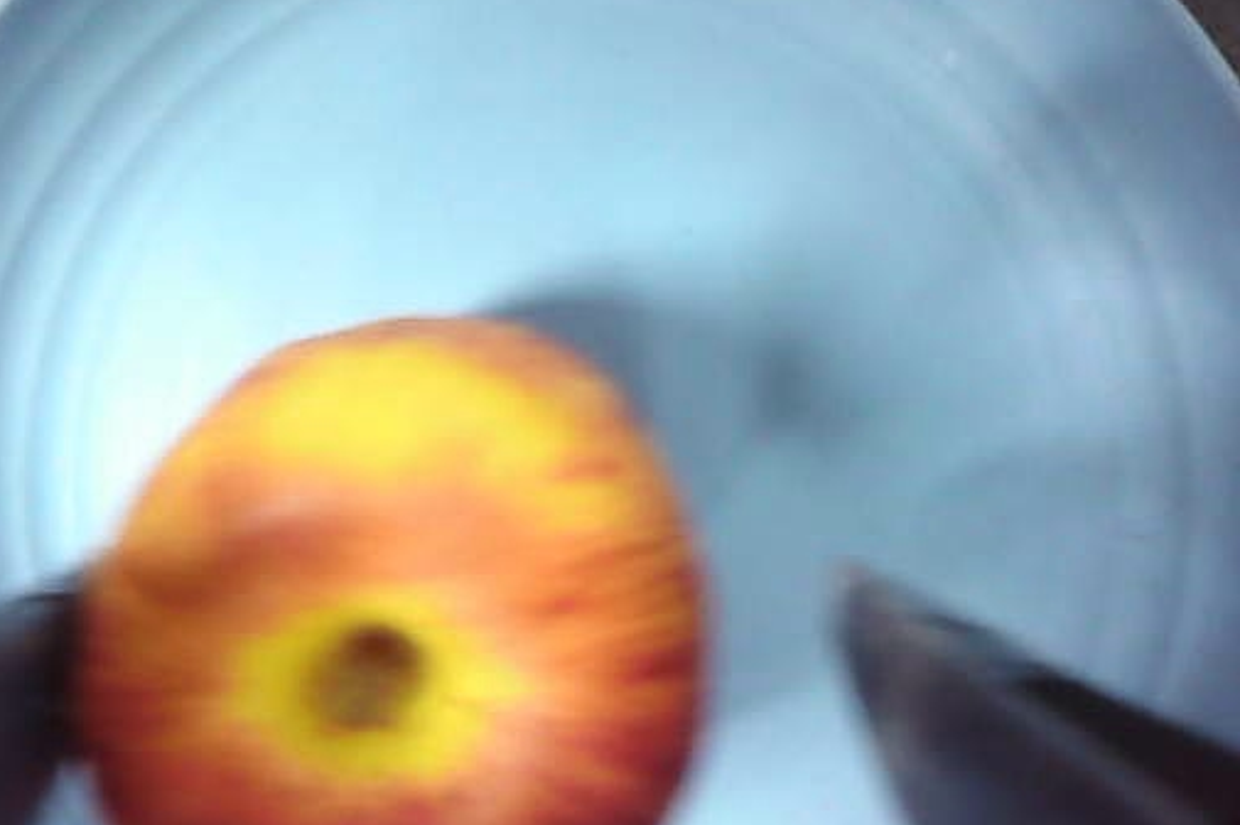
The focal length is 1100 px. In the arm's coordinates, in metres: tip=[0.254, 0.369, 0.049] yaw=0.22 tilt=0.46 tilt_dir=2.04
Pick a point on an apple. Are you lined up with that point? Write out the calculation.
Apple: at (396, 750)
Going straight down, the gripper lands at: (475, 588)
Offset right in the picture: about -0.004 m
Offset up in the picture: about -0.011 m
Picture right, in the arm's axes = (cos(yaw), sin(yaw)) = (cos(0.22), sin(0.22)) = (0.976, 0.218)
Picture up, in the arm's axes = (-sin(yaw), cos(yaw)) = (-0.218, 0.976)
Move = offset right * picture right + offset up * picture up = -0.004 * (0.976, 0.218) + (-0.011) * (-0.218, 0.976) = (-0.002, -0.012) m
Target = tip + move = (0.254, 0.369) + (-0.002, -0.012) = (0.252, 0.357) m
Distance to move = sqrt((-0.002)^2 + (-0.012)^2) = 0.012 m
Lined up (within 0.02 m)? 0.012 < 0.02, so yes
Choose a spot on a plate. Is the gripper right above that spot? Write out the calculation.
Plate: at (531, 111)
Going straight down, the gripper lands at: (475, 588)
Offset right in the picture: about 0.004 m
Offset up in the picture: about 0.066 m
Picture right, in the arm's axes = (cos(yaw), sin(yaw)) = (cos(0.22), sin(0.22)) = (0.976, 0.218)
Picture up, in the arm's axes = (-sin(yaw), cos(yaw)) = (-0.218, 0.976)
Move = offset right * picture right + offset up * picture up = 0.004 * (0.976, 0.218) + 0.066 * (-0.218, 0.976) = (-0.010, 0.065) m
Target = tip + move = (0.254, 0.369) + (-0.010, 0.065) = (0.244, 0.434) m
Distance to move = sqrt((-0.010)^2 + 0.065^2) = 0.066 m
Lined up (within 0.02 m)? 0.066 >= 0.02, so no
